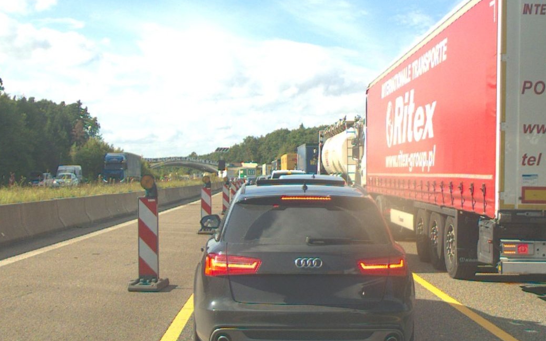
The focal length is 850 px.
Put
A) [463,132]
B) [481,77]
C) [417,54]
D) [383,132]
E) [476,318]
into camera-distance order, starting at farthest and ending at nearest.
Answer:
[383,132] → [417,54] → [463,132] → [481,77] → [476,318]

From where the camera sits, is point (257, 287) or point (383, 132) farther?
point (383, 132)

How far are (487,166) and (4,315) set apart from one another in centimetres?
606

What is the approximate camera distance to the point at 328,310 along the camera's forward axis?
249 inches

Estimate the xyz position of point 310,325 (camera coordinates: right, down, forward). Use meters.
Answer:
(0.29, 1.11, 6.35)

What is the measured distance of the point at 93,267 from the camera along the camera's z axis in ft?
47.0

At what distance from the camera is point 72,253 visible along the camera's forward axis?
16868mm

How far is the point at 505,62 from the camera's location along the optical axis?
10234 mm

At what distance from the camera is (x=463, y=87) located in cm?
1233

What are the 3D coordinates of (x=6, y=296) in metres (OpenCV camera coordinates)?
(-3.37, 1.52, 10.87)

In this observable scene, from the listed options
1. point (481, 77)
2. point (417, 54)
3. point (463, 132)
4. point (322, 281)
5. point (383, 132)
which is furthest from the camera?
point (383, 132)

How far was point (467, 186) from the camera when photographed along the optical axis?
12.0m

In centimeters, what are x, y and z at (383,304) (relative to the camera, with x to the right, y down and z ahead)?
(82, 95, 631)

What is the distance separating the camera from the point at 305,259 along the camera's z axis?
6427 mm

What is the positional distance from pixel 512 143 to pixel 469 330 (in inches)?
91.9

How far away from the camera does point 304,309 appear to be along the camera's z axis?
6.33 meters

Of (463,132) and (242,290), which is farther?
(463,132)

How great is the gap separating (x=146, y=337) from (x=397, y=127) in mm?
11438

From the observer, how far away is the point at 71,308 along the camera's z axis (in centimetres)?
991

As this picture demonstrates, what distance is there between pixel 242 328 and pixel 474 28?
22.8 ft

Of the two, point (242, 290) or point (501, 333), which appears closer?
point (242, 290)

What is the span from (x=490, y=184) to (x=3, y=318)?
19.7 ft

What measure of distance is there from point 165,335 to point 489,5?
19.6 ft
